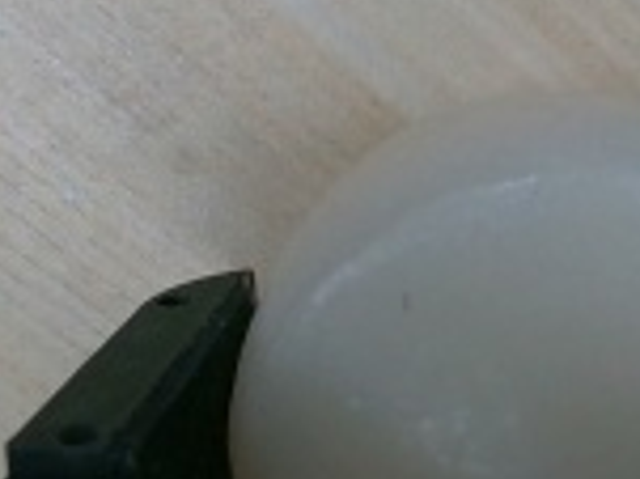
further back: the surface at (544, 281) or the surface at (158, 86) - the surface at (158, 86)
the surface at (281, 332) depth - 81 millimeters
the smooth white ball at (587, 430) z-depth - 73 millimeters
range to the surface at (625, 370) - 71 millimeters
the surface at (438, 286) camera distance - 74 millimeters
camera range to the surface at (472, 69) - 107 millimeters
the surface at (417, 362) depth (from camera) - 75 millimeters
